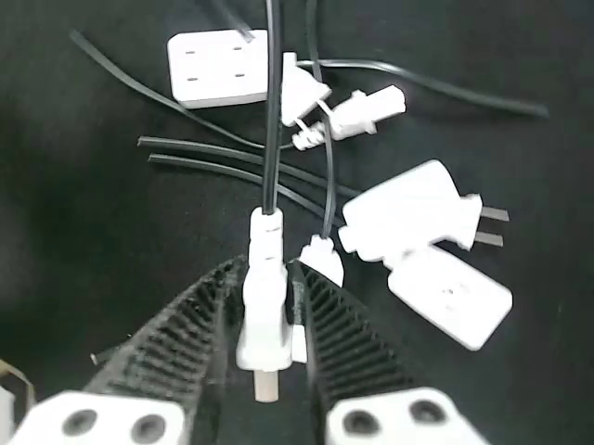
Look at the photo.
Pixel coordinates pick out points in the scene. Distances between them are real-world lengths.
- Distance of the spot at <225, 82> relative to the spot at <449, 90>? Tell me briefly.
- Estimated: 11 cm.
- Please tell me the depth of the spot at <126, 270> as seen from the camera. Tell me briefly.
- 22 cm.
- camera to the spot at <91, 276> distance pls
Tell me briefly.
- Close to 22 cm.
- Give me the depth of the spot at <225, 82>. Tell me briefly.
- About 19 cm.
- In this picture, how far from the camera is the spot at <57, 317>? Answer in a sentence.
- It's 22 cm away.
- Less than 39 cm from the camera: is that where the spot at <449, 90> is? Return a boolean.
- true
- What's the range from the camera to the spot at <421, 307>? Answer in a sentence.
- I'd estimate 19 cm.
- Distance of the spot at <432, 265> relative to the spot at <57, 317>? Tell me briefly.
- About 19 cm apart.
